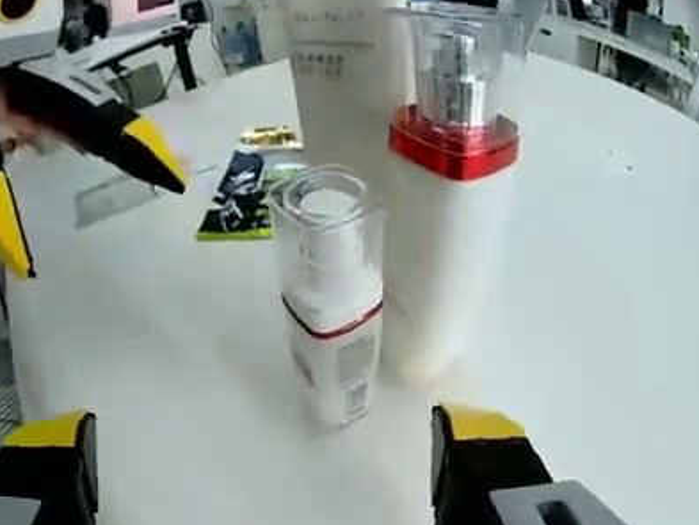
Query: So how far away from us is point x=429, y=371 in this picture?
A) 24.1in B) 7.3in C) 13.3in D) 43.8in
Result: B
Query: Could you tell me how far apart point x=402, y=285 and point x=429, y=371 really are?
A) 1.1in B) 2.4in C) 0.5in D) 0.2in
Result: B
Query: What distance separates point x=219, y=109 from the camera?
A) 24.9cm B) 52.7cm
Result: B
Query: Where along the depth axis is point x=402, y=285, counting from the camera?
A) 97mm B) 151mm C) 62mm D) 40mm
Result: B
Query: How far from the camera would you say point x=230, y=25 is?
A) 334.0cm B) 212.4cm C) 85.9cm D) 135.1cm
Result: A
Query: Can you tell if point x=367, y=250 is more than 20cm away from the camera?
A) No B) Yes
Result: A
